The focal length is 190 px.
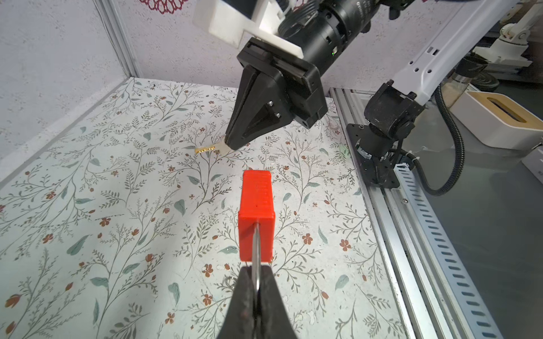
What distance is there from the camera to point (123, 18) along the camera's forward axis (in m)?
0.608

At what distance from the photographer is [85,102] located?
56.0 centimetres

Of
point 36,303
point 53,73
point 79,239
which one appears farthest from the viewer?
point 53,73

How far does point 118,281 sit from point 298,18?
15.28 inches

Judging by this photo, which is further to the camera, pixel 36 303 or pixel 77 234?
pixel 77 234

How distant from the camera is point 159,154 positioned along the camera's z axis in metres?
0.438

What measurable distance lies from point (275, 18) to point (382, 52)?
62.3cm

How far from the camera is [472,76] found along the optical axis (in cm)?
55.4

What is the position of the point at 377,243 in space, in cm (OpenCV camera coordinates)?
(21.2, 12.3, 32.9)

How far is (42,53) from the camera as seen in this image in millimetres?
452

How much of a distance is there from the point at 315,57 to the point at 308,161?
280 millimetres

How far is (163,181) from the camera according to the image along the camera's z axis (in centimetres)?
38.9

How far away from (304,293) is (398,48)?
2.343 feet

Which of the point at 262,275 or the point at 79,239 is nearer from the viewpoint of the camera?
the point at 262,275

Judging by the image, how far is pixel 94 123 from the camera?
1.640 ft

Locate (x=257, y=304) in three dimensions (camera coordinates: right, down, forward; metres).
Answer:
(0.001, 0.048, 0.072)

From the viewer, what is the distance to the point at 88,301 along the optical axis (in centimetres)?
25.7

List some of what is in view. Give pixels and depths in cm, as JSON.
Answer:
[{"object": "key", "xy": [206, 150], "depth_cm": 43.7}]
